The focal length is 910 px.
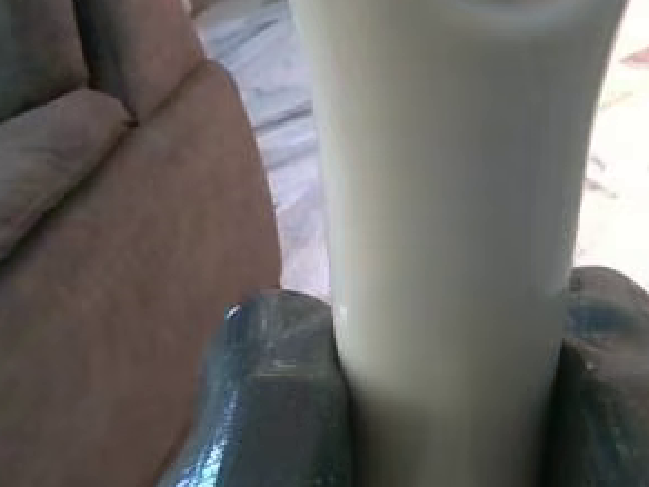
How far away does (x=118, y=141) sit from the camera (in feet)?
3.632

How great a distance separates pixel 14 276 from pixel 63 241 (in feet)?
0.238

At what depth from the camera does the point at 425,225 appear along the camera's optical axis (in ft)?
0.226

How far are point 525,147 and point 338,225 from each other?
1.8cm

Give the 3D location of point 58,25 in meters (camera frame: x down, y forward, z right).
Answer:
(-0.248, 1.066, -0.302)

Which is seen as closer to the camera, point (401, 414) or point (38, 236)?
point (401, 414)

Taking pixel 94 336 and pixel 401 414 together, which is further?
pixel 94 336

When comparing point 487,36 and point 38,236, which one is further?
point 38,236

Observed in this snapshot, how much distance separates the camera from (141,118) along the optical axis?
1.143 meters

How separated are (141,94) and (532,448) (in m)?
1.112

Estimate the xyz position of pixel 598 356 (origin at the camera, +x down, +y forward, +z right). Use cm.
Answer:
(1.0, 8.0, 2.5)

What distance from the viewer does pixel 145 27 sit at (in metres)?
1.159

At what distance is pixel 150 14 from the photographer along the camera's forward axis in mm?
1164

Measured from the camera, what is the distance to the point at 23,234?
3.118ft

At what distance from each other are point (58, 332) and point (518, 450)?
949 millimetres

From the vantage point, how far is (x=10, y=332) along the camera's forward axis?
92.8 cm

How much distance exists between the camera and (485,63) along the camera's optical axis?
6.1cm

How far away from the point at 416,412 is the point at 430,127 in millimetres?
27

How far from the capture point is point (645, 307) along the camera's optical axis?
0.101 m

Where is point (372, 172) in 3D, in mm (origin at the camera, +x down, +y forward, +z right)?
(-5, 69, 4)

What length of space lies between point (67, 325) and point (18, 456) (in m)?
0.145
